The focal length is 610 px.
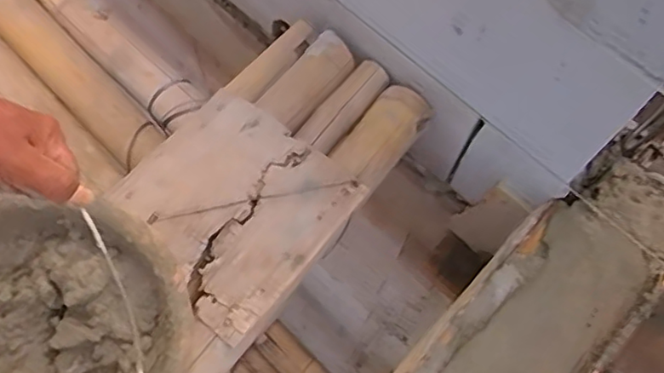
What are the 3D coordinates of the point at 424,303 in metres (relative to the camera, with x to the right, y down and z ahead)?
(0.205, 0.260, 1.363)

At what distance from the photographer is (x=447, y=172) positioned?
857 mm

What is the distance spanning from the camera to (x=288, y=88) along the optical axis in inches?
31.09

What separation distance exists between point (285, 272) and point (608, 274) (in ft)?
1.134

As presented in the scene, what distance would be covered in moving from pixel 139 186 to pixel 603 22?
1.742 ft

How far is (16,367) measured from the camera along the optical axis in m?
0.534

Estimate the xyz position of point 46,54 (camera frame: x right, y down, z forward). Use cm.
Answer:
(-39.6, -18.3, 85.3)

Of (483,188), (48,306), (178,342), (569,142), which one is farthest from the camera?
(483,188)

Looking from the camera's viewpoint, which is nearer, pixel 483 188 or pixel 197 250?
pixel 197 250

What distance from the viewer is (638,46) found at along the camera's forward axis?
47.4 cm

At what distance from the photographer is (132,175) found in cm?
75.3

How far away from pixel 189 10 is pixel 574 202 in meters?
0.796

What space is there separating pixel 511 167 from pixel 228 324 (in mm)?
368

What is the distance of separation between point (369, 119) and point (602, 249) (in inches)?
11.70

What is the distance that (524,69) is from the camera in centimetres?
59.4

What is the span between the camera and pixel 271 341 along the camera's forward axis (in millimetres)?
2457

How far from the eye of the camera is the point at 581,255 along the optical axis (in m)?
0.674

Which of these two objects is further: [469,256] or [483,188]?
[469,256]

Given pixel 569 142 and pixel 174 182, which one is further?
pixel 174 182

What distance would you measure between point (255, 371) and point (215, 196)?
182.2 centimetres

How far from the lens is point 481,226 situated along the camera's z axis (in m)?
0.888

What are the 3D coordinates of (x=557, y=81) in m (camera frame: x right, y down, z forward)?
(0.209, -0.098, 0.571)

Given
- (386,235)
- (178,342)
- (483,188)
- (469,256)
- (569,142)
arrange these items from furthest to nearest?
(386,235) → (469,256) → (483,188) → (569,142) → (178,342)
